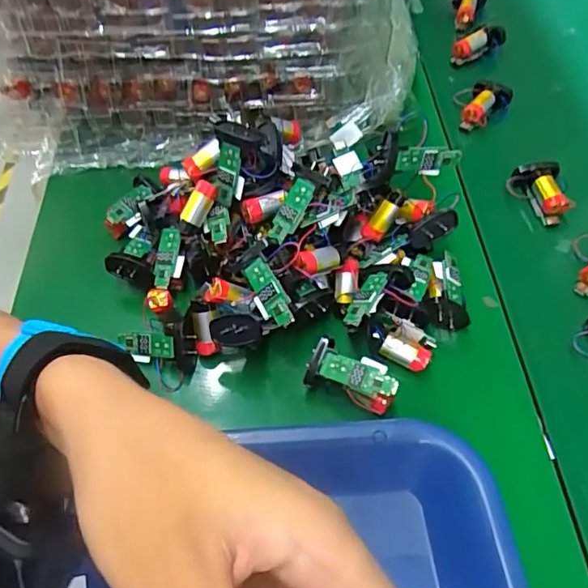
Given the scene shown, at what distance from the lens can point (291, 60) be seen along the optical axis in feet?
1.235

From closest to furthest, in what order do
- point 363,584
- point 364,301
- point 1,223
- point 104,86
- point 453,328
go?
point 363,584 → point 364,301 → point 453,328 → point 104,86 → point 1,223

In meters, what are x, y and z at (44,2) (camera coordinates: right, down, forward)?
(-0.156, -0.182, 0.318)

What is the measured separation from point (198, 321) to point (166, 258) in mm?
52

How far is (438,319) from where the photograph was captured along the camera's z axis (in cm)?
34.6

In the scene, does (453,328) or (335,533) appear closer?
(335,533)

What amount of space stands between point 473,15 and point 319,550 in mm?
586

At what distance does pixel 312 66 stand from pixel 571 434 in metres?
0.293

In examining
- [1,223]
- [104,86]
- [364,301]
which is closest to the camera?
[364,301]

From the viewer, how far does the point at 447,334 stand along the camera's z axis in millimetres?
361

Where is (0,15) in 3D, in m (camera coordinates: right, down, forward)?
(-0.185, -0.175, 0.318)

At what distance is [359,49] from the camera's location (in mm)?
384

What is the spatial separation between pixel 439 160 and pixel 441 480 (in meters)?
0.202

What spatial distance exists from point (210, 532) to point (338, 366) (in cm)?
18.5

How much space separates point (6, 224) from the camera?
1.538 metres

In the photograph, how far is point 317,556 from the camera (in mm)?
138

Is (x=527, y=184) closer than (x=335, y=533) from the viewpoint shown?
No

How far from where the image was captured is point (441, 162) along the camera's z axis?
1.200 feet

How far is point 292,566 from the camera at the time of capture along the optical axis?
13.9 cm

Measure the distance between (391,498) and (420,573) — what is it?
38 mm

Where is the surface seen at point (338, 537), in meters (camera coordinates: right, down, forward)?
(0.011, 0.065, 0.140)

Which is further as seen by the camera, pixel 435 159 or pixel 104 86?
pixel 104 86

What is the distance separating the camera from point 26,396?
18.3cm
